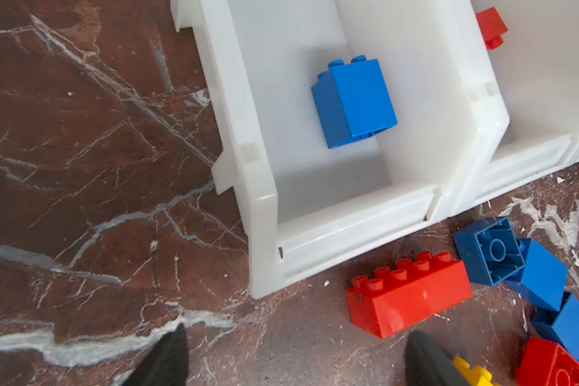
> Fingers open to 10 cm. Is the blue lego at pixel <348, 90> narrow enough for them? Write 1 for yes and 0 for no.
1
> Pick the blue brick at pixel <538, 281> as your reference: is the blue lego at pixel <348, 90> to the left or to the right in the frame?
left
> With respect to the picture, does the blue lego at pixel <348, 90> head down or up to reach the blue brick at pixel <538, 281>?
down
